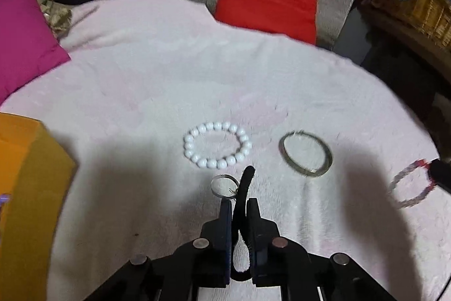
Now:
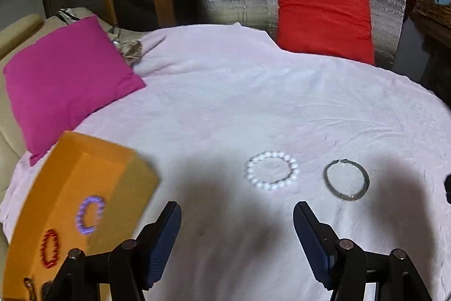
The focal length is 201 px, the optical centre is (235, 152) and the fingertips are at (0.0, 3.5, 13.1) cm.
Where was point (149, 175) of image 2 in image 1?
[64, 159]
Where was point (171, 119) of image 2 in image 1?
[93, 92]
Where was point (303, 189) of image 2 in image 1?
[259, 166]
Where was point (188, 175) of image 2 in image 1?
[111, 156]
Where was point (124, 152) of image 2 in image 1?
[27, 130]
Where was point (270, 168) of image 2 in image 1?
[215, 143]
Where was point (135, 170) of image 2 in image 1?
[42, 153]
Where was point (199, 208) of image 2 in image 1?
[128, 198]
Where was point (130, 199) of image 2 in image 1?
[40, 192]
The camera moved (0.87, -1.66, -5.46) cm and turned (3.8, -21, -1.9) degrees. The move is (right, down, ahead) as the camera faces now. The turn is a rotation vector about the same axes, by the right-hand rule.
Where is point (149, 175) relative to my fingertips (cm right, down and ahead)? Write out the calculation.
Same point in image 1: (64, 159)
Lens distortion: too large to triangulate
Depth ~ 22.0 cm
Right of the camera ~ -10.1 cm
Down from the camera ~ 2.8 cm
From the fingertips = (right, down, depth) - fingertips = (-10.1, 2.8, 22.0) - (0.0, 3.5, 13.1) = (-10.1, -0.7, 8.9) cm
Between the fingers? no
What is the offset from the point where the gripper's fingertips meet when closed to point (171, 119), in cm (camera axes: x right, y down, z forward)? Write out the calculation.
Same point in image 1: (93, 92)
Lens distortion: too large to triangulate
Depth ~ 34.3 cm
Right of the camera ~ -11.5 cm
Down from the camera ~ -5.9 cm
From the fingertips = (right, down, depth) - fingertips = (-11.5, -5.9, 34.3) - (0.0, 3.5, 13.1) = (-11.5, -9.4, 21.2) cm
Between the fingers? no
